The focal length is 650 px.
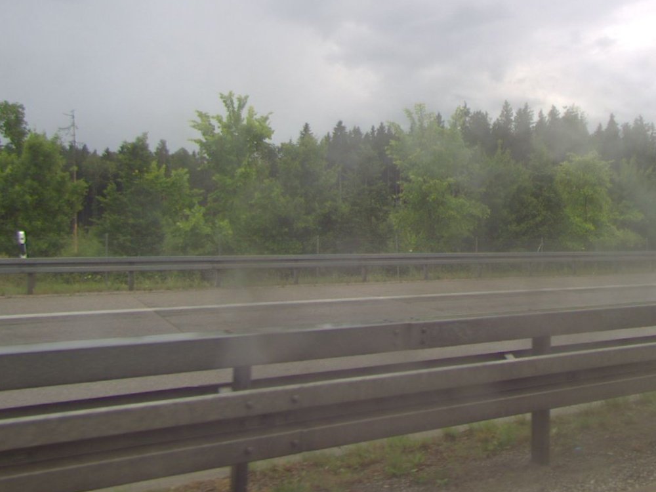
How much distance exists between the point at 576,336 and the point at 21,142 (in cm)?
1634

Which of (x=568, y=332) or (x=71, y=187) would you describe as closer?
(x=568, y=332)

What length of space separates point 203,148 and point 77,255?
238 inches

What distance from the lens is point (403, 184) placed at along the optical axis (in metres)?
24.3

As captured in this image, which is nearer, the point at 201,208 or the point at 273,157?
the point at 201,208

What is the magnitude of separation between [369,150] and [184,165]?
6.05m

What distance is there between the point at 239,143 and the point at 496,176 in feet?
31.9

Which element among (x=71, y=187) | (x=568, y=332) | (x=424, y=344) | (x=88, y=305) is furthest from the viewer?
(x=71, y=187)

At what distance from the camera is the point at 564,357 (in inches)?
150

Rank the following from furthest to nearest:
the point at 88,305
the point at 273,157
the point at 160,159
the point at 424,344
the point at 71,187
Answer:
the point at 273,157, the point at 160,159, the point at 71,187, the point at 88,305, the point at 424,344

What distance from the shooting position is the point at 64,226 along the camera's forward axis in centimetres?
1750

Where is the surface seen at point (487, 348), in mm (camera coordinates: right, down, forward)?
(1070, 662, 4280)

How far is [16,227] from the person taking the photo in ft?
55.7

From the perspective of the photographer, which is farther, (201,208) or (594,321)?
(201,208)

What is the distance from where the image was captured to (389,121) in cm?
2326

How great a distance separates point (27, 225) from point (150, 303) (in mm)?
6733

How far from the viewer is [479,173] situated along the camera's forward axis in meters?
23.2

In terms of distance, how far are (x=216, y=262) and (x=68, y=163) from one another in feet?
17.2

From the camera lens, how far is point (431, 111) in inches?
843

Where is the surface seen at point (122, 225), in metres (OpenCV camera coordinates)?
(-5.60, -0.55, 18.34)

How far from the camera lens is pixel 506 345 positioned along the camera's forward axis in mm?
4342

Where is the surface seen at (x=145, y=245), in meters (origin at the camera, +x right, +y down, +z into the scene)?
(-5.03, -0.05, 18.62)

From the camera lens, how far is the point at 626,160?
27.1 meters
